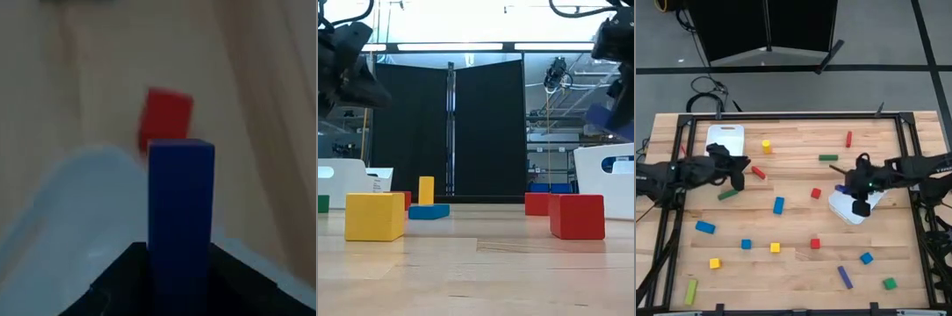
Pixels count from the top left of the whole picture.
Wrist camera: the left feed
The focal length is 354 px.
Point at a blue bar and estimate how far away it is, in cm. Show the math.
Pixel: (177, 234)
Edge pixels: (150, 263), (208, 264)
Span in pixels = sqrt((208 - 150)**2 + (264 - 263)**2) = 58 px
Actual span ~ 1.3 cm
Depth = focal length * actual span / span in pixels = 354 * 1.3 / 58 = 7.9 cm
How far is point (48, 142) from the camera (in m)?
0.230
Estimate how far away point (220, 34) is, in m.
0.253
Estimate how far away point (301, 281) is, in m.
0.211
